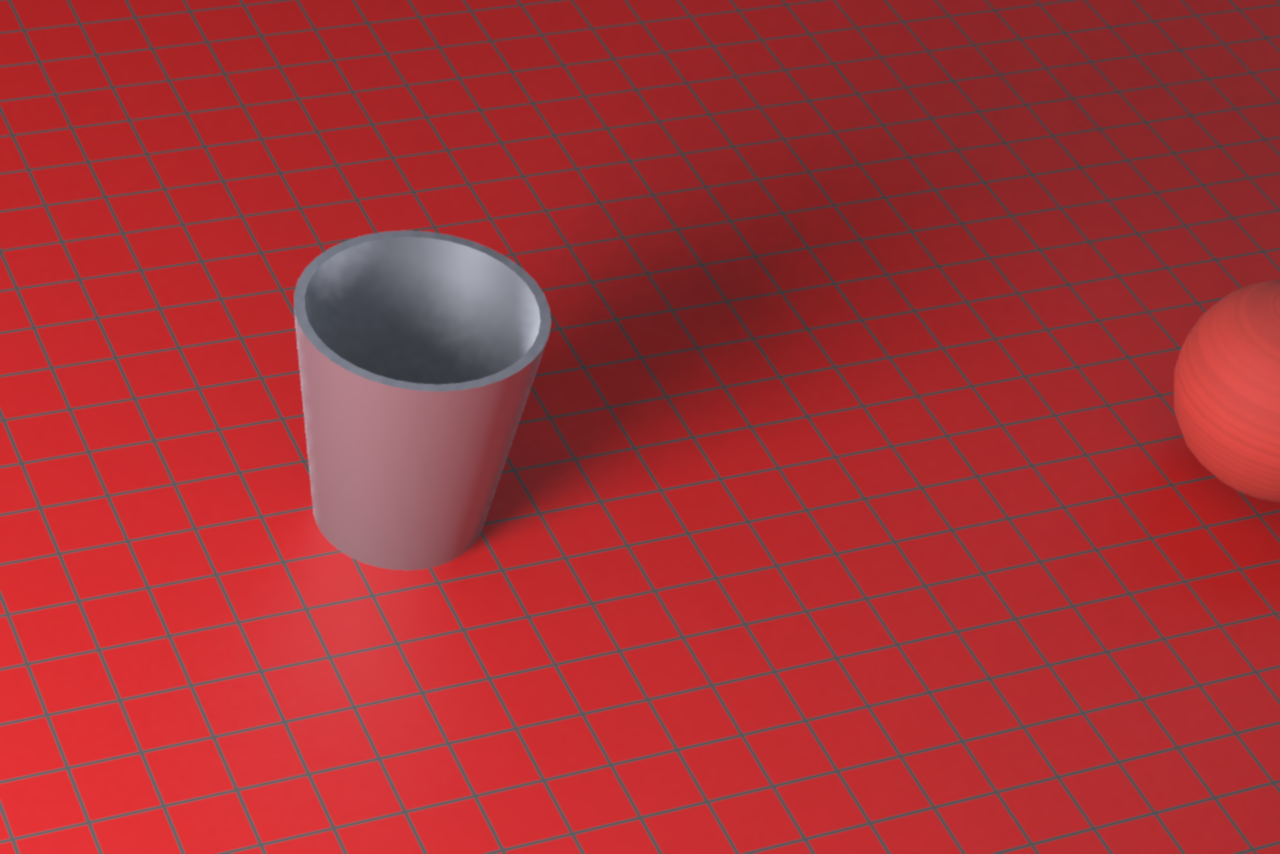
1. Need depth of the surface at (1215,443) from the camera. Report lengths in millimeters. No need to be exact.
912mm
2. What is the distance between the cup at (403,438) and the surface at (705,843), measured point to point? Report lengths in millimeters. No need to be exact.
136mm
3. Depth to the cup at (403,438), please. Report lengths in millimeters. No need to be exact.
818mm
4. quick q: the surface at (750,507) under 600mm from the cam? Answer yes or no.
no
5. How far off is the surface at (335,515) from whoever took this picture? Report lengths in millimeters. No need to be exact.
853mm
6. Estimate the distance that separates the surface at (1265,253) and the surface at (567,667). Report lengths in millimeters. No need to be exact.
336mm
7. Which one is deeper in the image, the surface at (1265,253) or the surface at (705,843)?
the surface at (1265,253)
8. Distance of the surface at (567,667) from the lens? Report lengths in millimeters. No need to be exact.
840mm
